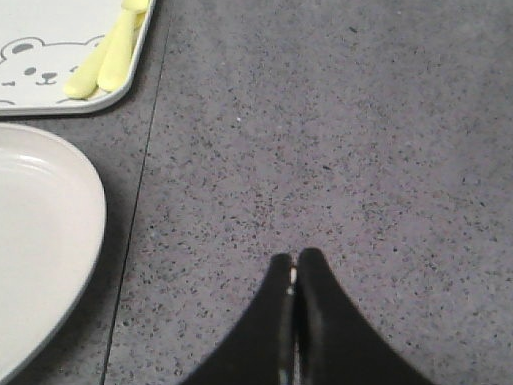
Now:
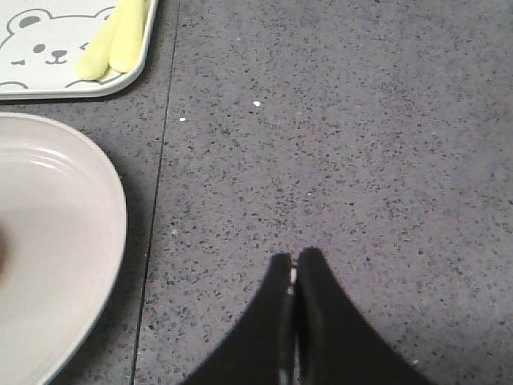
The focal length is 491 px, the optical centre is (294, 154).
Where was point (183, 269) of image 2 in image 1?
[160, 268]
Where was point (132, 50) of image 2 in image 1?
[120, 72]
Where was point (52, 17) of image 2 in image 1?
[44, 44]
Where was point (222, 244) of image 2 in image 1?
[200, 245]
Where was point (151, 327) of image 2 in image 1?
[125, 323]
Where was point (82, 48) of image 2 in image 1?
[72, 71]
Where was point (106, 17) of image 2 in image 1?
[96, 44]
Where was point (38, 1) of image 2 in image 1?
[32, 30]
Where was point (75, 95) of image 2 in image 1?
[62, 111]
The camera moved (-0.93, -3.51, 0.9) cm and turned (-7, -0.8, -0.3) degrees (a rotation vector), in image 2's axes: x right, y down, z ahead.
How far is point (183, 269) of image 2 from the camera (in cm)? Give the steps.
In image 1: (160, 268)
Lens distortion: small
Corrected for the turn = (160, 268) rotated by (7, 0.8, 0.3) degrees = (170, 205)
Parallax in y = 205 - 269 = -64 px
Pixels from centre = 205 - 154 = 51 px
Depth = (focal length * move down - pixels from centre * move ahead) / parallax = (491 * (-3.51) - 51 * 0.9) / (-64) = (-1723.41 - 45.9) / (-64) = -1769.31 / (-64) = 27.6 cm
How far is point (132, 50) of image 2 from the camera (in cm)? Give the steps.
In image 1: (120, 72)
Lens distortion: small
Corrected for the turn = (120, 72) rotated by (7, 0.8, 0.3) degrees = (123, 8)
Parallax in y = 8 - 50 = -42 px
Pixels from centre = 8 - 154 = -146 px
Depth = (focal length * move down - pixels from centre * move ahead) / parallax = (491 * (-3.51) - (-146) * 0.9) / (-42) = (-1723.41 - (-131.4)) / (-42) = -1592.01 / (-42) = 37.9 cm
